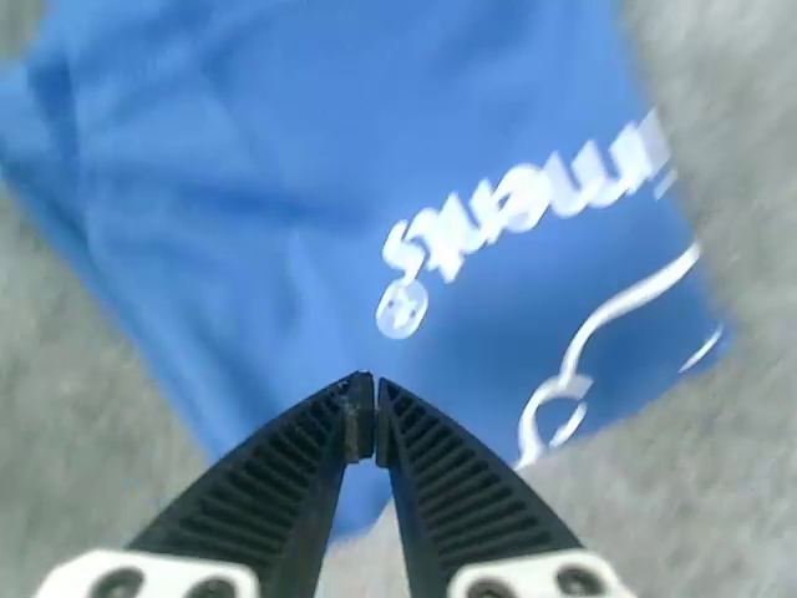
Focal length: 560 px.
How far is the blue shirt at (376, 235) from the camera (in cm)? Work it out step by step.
True size ≈ 18.6 cm
Endpoints: (44, 235), (691, 235)
Apparent size = 691 - 44 = 647 px
Distance = focal length · true size / apparent size = 560 · 18.6 / 647 = 16.1 cm
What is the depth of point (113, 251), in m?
0.163
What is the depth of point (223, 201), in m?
0.158
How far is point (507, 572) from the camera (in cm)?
7.3
